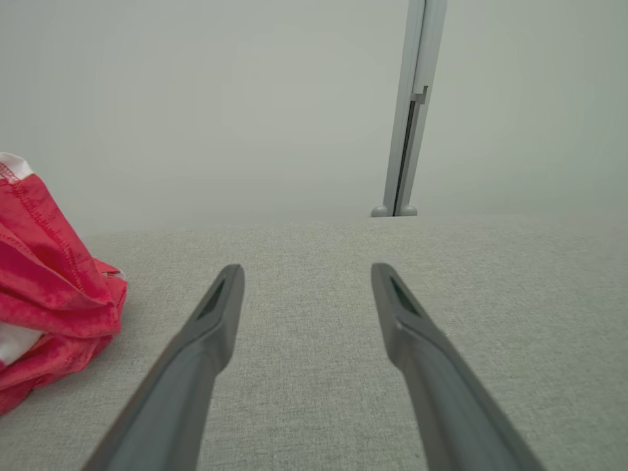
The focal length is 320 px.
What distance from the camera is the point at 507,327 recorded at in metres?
0.25

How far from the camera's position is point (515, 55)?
64.3cm

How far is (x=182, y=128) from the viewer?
0.67 m

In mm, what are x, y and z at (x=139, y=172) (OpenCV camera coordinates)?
(-380, -138, 702)

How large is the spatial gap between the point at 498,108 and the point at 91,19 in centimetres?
81.1

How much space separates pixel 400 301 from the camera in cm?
9.0

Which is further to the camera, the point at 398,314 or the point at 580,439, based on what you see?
the point at 580,439

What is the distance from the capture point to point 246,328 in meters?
0.25

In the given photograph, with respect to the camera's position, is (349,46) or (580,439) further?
(349,46)

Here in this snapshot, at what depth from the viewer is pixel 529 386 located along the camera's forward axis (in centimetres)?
20.4

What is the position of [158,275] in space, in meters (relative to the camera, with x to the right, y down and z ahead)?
(-0.156, 0.041, 0.319)

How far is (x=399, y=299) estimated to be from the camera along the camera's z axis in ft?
0.30

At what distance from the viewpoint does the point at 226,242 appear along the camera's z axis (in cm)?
38.7

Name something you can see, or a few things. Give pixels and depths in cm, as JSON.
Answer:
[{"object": "garment", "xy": [2, 294], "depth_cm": 16.6}]

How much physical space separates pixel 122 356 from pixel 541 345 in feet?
1.02

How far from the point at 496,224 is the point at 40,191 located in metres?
0.48

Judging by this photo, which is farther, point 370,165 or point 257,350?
point 370,165

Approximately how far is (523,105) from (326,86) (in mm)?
433
